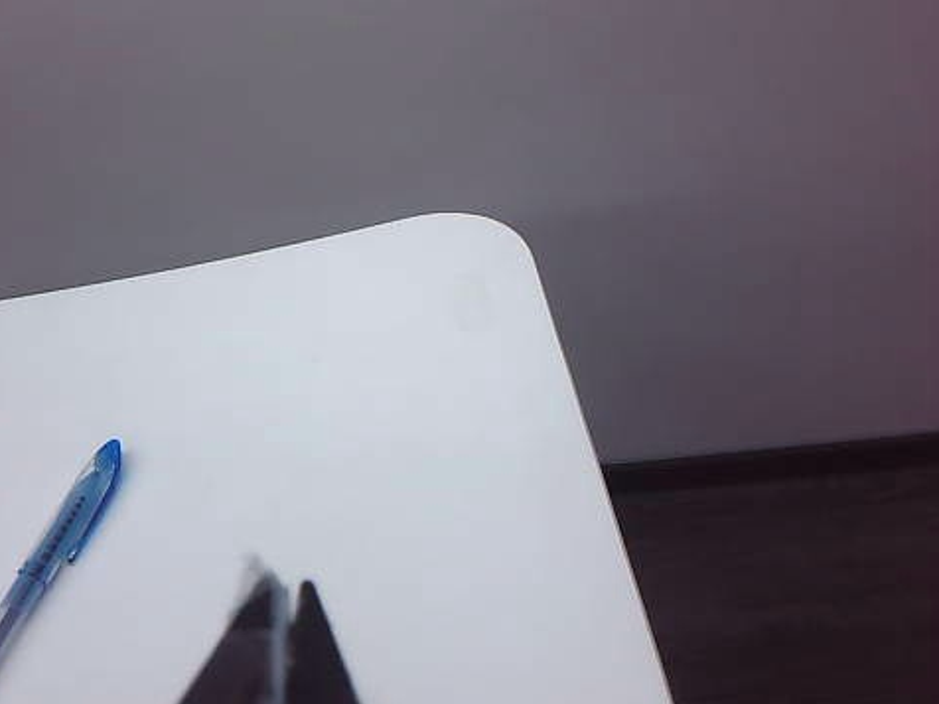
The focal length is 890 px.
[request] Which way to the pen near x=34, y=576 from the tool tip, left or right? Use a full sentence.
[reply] The side of the gripper that the pen near x=34, y=576 is on is the left.
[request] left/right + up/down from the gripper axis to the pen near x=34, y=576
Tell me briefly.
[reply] Move the gripper 12.1 centimeters left and 20.0 centimeters down.
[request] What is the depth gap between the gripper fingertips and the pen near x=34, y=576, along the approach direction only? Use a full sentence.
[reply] Along where the gripper points, the separation between its tips and the pen near x=34, y=576 is 16.0 centimeters.
